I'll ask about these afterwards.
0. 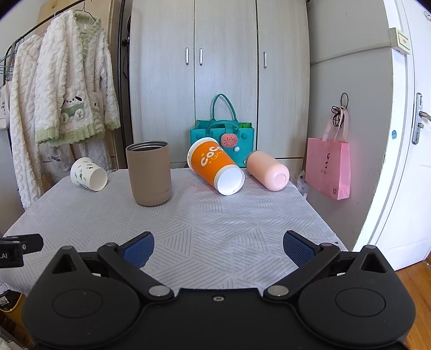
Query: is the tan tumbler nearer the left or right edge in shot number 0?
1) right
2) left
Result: 2)
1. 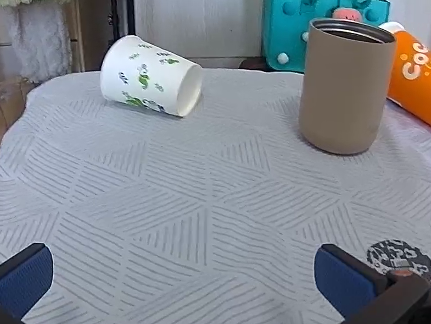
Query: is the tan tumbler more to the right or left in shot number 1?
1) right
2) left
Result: 1)
